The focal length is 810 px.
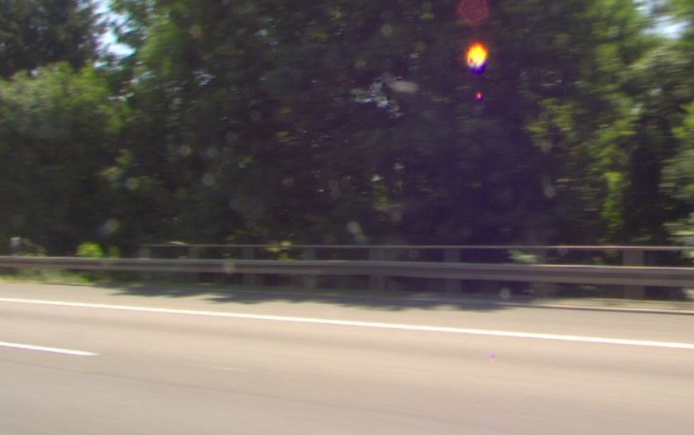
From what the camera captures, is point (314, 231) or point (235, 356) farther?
point (314, 231)

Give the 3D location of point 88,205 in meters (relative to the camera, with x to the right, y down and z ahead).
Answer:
(-8.92, -0.41, 30.55)

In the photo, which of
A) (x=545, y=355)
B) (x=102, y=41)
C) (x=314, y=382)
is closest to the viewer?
(x=314, y=382)

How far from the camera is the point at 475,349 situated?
10.2 m

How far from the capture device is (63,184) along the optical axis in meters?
29.9

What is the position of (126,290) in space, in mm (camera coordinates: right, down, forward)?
(-5525, 1801, 21971)

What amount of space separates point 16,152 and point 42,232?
2.94 m

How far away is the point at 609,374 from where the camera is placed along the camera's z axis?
27.1 feet

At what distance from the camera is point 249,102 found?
27222 millimetres

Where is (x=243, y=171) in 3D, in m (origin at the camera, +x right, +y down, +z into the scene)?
(-3.26, -1.44, 27.45)

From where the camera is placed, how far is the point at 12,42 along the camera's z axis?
42.9 m

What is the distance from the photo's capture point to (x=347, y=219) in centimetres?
2427

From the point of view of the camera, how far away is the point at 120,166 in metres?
30.2

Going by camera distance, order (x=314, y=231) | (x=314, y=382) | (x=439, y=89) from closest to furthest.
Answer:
(x=314, y=382) → (x=439, y=89) → (x=314, y=231)

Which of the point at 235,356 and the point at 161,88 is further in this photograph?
the point at 161,88

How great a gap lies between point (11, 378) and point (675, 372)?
22.9ft

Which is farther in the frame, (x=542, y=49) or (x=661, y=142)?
(x=661, y=142)

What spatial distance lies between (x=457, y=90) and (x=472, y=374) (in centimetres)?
1393

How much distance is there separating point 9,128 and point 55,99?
2.21m

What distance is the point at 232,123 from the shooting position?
92.2 feet

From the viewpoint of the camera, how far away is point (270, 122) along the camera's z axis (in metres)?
27.3

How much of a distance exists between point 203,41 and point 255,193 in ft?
16.9

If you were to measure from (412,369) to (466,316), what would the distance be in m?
5.29
